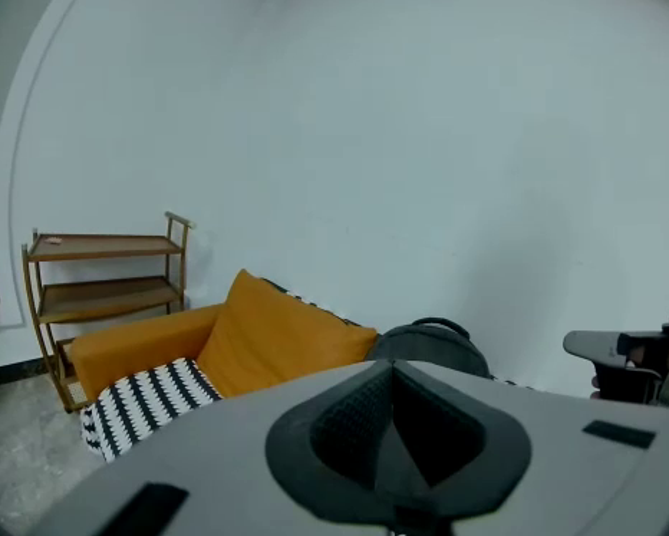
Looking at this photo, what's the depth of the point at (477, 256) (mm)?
464

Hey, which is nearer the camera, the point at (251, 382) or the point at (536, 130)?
point at (536, 130)

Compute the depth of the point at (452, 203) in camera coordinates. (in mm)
483

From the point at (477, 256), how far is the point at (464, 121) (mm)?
375

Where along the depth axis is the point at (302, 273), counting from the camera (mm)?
772

